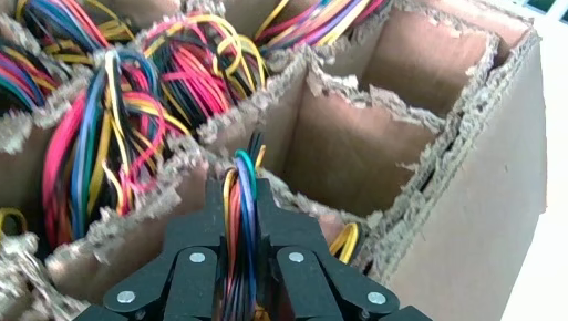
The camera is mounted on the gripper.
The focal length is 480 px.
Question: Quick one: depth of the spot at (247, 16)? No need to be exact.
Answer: 34 cm

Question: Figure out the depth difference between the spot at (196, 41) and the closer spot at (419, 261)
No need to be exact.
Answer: 5 cm

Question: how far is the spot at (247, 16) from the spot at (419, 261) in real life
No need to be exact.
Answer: 22 cm

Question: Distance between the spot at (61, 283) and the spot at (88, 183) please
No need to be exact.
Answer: 5 cm

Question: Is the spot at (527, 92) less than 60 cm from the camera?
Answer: yes

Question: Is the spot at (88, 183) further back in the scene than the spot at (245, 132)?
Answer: no

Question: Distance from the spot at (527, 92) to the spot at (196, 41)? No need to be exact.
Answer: 18 cm

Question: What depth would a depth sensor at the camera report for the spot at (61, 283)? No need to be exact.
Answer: 17 cm

